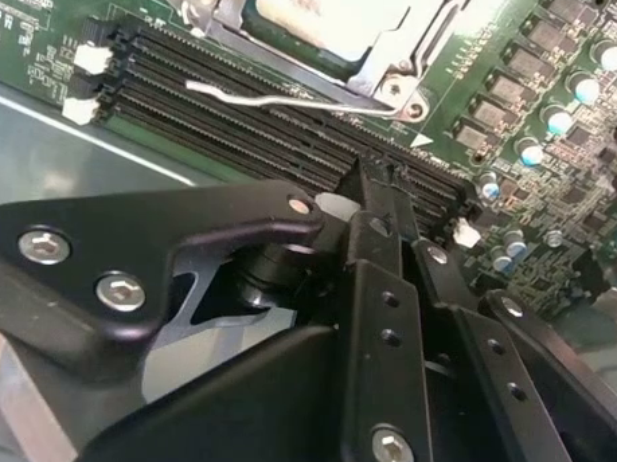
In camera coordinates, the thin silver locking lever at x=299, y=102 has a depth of 192 mm.
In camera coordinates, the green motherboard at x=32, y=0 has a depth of 181 mm.
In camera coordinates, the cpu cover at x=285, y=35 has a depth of 176 mm.
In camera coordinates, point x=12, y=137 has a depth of 187 mm.
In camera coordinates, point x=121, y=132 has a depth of 206 mm.
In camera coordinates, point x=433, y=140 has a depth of 198 mm.
